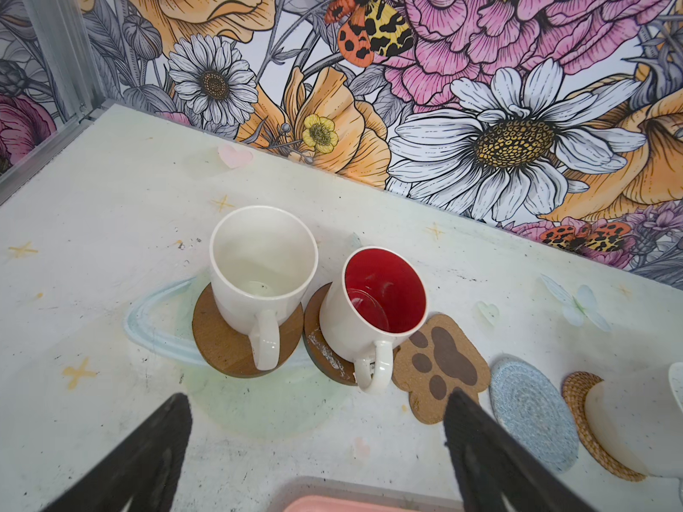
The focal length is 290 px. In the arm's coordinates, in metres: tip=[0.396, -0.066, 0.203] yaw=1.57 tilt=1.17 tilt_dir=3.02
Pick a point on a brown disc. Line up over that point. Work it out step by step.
Brown disc: pixel (226, 350)
Where the gripper would land: (254, 466)
Offset right in the image ≈ -0.039 m
Offset up in the image ≈ 0.081 m
Image right, in the arm's axes = (cos(yaw), sin(yaw)) = (cos(1.57), sin(1.57)) = (0.001, 1.000)
Image up, in the arm's axes = (-sin(yaw), cos(yaw)) = (-1.000, 0.001)
Move = offset right * image right + offset up * image up = -0.039 * (0.001, 1.000) + 0.081 * (-1.000, 0.001) = (-0.081, -0.039) m
Target = tip + move = (0.396, -0.066) + (-0.081, -0.039) = (0.315, -0.105) m
Distance to move = sqrt((-0.081)^2 + (-0.039)^2) = 0.090 m
Lined up before moving (within 0.02 m)? 0.090 >= 0.02, so no
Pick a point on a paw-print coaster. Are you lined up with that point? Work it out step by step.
Paw-print coaster: pixel (443, 363)
Where the gripper would land: (254, 466)
Offset right in the image ≈ 0.200 m
Offset up in the image ≈ 0.091 m
Image right, in the arm's axes = (cos(yaw), sin(yaw)) = (cos(1.57), sin(1.57)) = (0.001, 1.000)
Image up, in the arm's axes = (-sin(yaw), cos(yaw)) = (-1.000, 0.001)
Move = offset right * image right + offset up * image up = 0.200 * (0.001, 1.000) + 0.091 * (-1.000, 0.001) = (-0.091, 0.200) m
Target = tip + move = (0.396, -0.066) + (-0.091, 0.200) = (0.305, 0.134) m
Distance to move = sqrt((-0.091)^2 + 0.200^2) = 0.220 m
Lined up (within 0.02 m)? 0.220 >= 0.02, so no
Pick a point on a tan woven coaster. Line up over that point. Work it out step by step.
Tan woven coaster: pixel (576, 395)
Where the gripper would land: (254, 466)
Offset right in the image ≈ 0.382 m
Offset up in the image ≈ 0.070 m
Image right, in the arm's axes = (cos(yaw), sin(yaw)) = (cos(1.57), sin(1.57)) = (0.001, 1.000)
Image up, in the arm's axes = (-sin(yaw), cos(yaw)) = (-1.000, 0.001)
Move = offset right * image right + offset up * image up = 0.382 * (0.001, 1.000) + 0.070 * (-1.000, 0.001) = (-0.070, 0.382) m
Target = tip + move = (0.396, -0.066) + (-0.070, 0.382) = (0.326, 0.316) m
Distance to move = sqrt((-0.070)^2 + 0.382^2) = 0.388 m
Lined up before moving (within 0.02 m)? 0.388 >= 0.02, so no
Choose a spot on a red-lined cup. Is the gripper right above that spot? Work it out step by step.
Red-lined cup: pixel (381, 292)
Where the gripper would land: (254, 466)
Offset right in the image ≈ 0.117 m
Offset up in the image ≈ 0.148 m
Image right, in the arm's axes = (cos(yaw), sin(yaw)) = (cos(1.57), sin(1.57)) = (0.001, 1.000)
Image up, in the arm's axes = (-sin(yaw), cos(yaw)) = (-1.000, 0.001)
Move = offset right * image right + offset up * image up = 0.117 * (0.001, 1.000) + 0.148 * (-1.000, 0.001) = (-0.148, 0.117) m
Target = tip + move = (0.396, -0.066) + (-0.148, 0.117) = (0.248, 0.051) m
Distance to move = sqrt((-0.148)^2 + 0.117^2) = 0.189 m
Lined up (within 0.02 m)? 0.189 >= 0.02, so no
